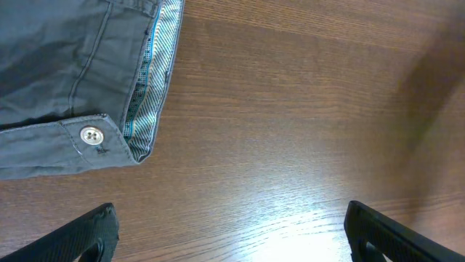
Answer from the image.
Prompt: Poking the olive-grey trousers at column 65, row 65 so it moves toward the image's vertical centre line: left or right side?
Response: left

Prompt: Would taping a card over the left half of the image leave the olive-grey trousers at column 65, row 65 mostly uncovered?
Response: no

